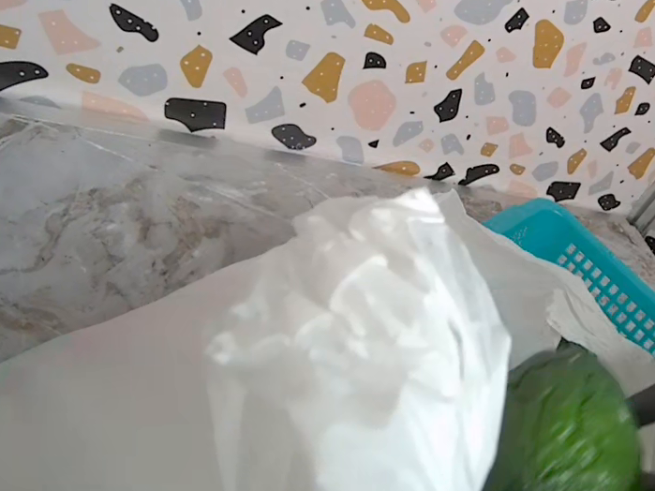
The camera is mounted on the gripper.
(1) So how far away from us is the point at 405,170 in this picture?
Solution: Looks like 74.8 cm.
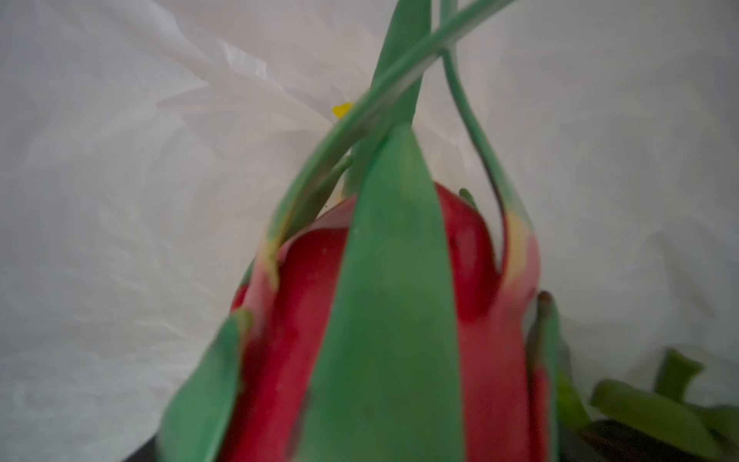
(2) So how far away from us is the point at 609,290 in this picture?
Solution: Looks like 15.6 cm.
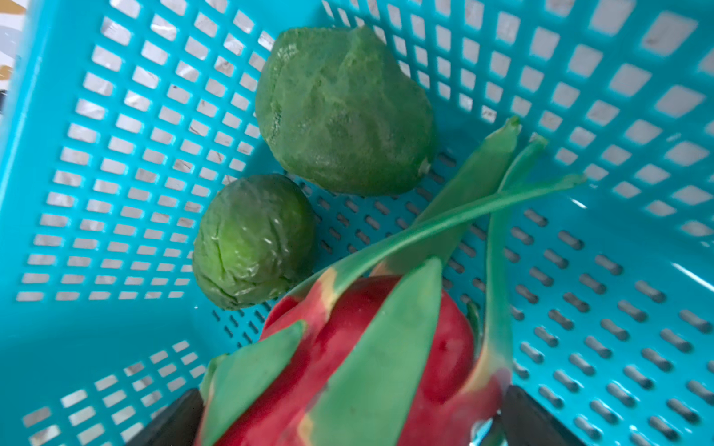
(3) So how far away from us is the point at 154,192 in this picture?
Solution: Looks like 16.5 cm.
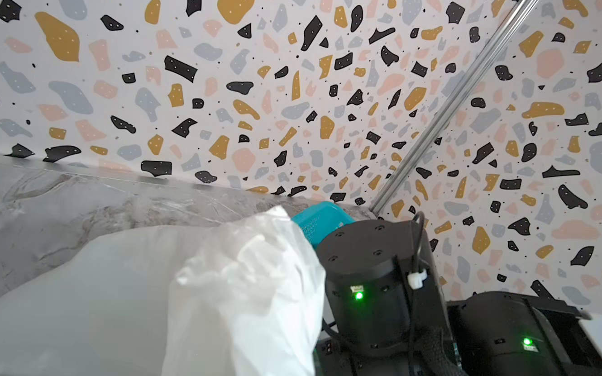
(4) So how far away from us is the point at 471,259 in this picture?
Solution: Looks like 77.4 cm.
